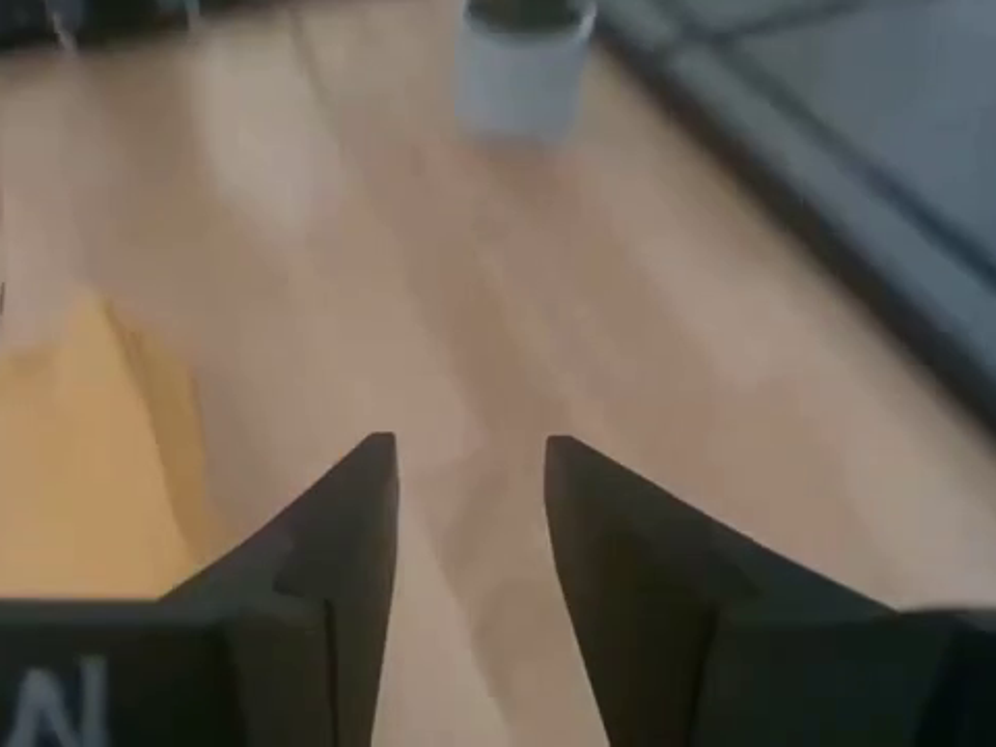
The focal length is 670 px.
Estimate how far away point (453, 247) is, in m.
0.437
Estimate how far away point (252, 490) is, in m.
0.338
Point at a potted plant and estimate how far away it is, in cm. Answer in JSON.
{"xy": [521, 52], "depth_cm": 43.9}
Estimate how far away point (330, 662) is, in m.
0.069
